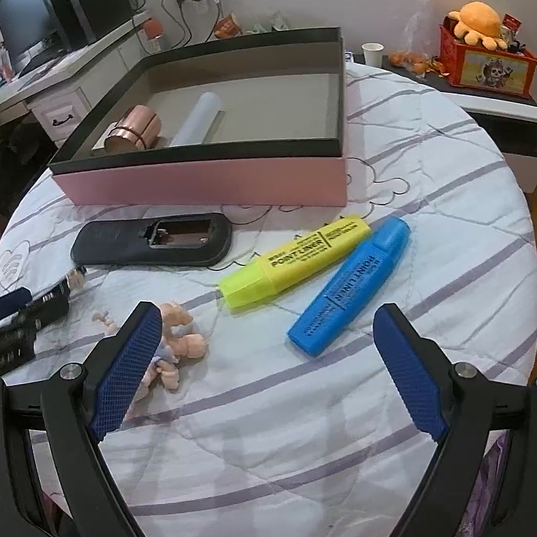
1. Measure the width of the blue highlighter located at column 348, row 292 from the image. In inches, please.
Around 1.0 in
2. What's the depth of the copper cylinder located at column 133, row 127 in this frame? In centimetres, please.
Around 28.4 cm
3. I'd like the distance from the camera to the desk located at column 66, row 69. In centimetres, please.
Around 72.9 cm
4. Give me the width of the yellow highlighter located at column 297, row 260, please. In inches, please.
Around 1.0 in
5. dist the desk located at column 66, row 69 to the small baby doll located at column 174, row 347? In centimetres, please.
Around 95.6 cm
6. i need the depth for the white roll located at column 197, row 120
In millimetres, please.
Around 298 mm
